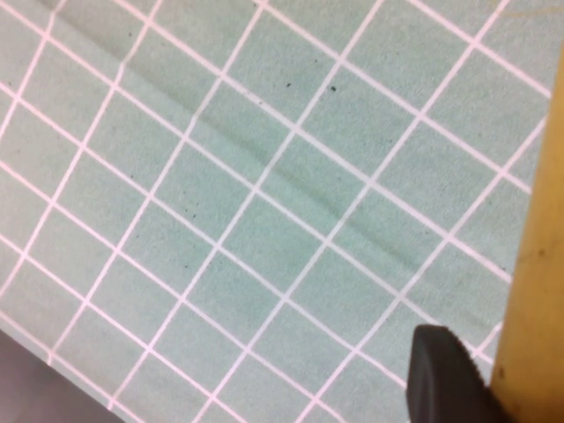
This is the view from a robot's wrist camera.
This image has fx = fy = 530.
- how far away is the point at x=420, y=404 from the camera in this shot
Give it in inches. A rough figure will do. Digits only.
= 4
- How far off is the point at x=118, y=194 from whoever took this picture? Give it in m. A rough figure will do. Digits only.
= 0.31
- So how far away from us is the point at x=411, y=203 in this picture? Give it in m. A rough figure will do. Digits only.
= 0.27
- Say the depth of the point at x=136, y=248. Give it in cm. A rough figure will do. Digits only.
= 32
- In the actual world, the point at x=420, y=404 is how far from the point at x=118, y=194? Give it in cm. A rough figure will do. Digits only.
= 25
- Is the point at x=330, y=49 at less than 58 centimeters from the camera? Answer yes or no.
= Yes
